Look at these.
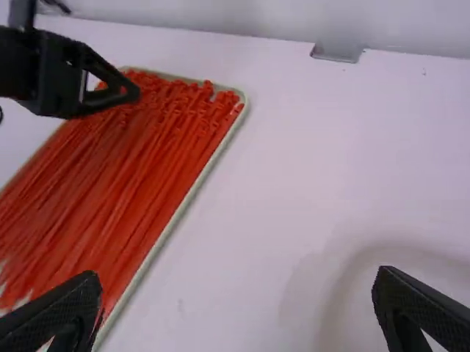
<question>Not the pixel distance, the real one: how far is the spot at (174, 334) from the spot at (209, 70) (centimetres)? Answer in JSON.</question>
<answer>{"answer_cm": 34.8}</answer>
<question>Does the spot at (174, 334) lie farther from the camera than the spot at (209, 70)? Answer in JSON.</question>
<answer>{"answer": false}</answer>
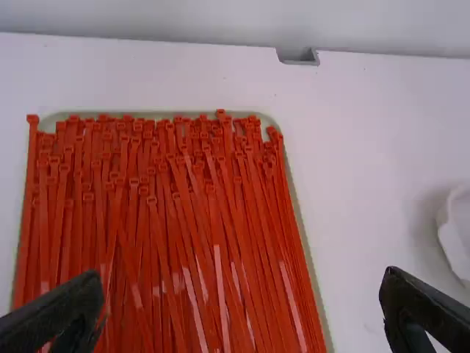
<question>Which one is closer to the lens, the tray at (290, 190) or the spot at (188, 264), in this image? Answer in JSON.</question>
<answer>{"answer": "spot at (188, 264)"}</answer>
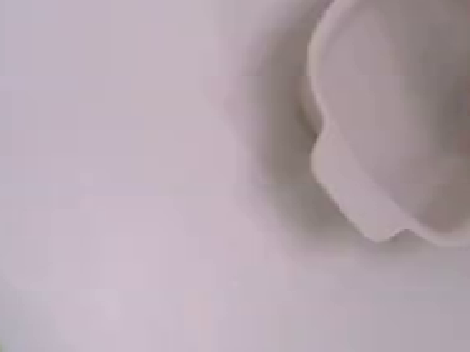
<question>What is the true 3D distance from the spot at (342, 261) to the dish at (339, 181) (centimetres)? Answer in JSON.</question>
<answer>{"answer_cm": 6.0}</answer>
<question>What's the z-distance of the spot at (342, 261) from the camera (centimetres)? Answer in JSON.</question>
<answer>{"answer_cm": 33.7}</answer>
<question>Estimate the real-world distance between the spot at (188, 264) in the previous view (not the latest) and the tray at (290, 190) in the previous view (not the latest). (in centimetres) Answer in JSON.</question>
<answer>{"answer_cm": 13.7}</answer>
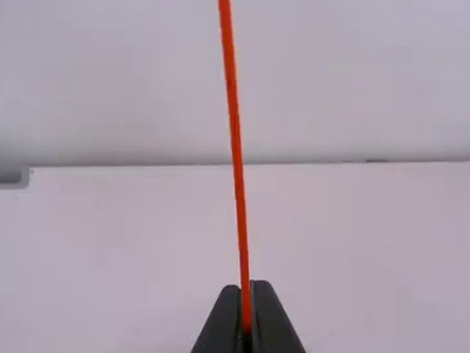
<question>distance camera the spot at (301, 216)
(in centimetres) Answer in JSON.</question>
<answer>{"answer_cm": 56.0}</answer>
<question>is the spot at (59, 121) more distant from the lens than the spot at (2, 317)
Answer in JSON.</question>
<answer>{"answer": true}</answer>
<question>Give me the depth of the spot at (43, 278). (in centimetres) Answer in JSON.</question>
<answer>{"answer_cm": 40.7}</answer>
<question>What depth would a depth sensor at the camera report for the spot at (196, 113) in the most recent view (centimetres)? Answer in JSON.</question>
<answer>{"answer_cm": 52.8}</answer>
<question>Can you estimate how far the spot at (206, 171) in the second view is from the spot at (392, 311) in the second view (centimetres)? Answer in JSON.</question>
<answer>{"answer_cm": 23.7}</answer>
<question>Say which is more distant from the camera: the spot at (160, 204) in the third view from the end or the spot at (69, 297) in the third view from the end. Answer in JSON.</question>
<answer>{"answer": "spot at (160, 204) in the third view from the end"}</answer>
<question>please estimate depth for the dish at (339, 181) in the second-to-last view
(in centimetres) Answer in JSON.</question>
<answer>{"answer_cm": 29.5}</answer>
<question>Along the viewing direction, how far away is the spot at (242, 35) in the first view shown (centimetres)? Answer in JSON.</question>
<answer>{"answer_cm": 45.9}</answer>
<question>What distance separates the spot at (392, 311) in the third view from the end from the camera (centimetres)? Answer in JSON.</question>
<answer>{"answer_cm": 8.8}</answer>
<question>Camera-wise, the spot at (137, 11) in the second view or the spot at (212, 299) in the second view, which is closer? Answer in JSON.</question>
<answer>{"answer": "spot at (212, 299) in the second view"}</answer>
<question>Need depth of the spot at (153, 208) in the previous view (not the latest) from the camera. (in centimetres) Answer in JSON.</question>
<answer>{"answer_cm": 29.7}</answer>
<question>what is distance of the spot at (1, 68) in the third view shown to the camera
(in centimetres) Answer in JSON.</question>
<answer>{"answer_cm": 28.1}</answer>
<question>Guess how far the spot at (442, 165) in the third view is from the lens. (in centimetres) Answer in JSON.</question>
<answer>{"answer_cm": 38.1}</answer>
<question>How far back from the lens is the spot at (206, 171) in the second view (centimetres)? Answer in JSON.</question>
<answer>{"answer_cm": 30.3}</answer>
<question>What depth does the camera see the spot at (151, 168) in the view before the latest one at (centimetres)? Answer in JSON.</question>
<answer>{"answer_cm": 30.1}</answer>
